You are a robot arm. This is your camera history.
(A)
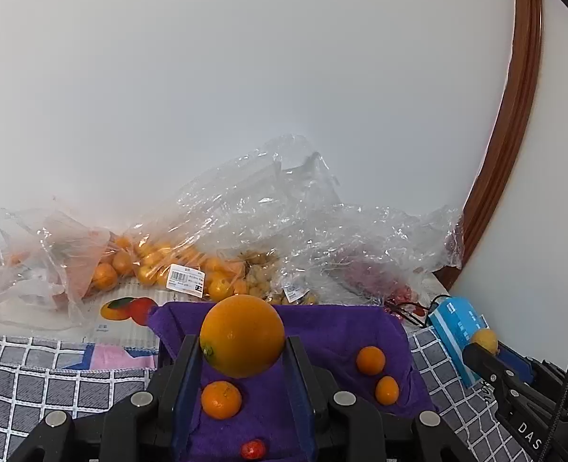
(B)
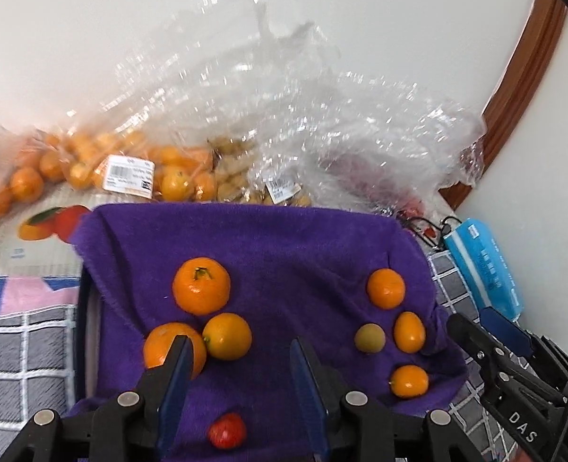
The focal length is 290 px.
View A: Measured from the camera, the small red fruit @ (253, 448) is 21.8 cm away.
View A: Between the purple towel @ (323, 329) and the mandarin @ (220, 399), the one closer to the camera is the mandarin.
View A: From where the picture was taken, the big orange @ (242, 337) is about 10.0 cm away.
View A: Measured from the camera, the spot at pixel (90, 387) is 23.0 cm away.
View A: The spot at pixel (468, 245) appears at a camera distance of 63.7 cm.
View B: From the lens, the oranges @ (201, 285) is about 19.1 cm away.
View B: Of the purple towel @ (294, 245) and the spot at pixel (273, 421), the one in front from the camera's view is the spot at pixel (273, 421).
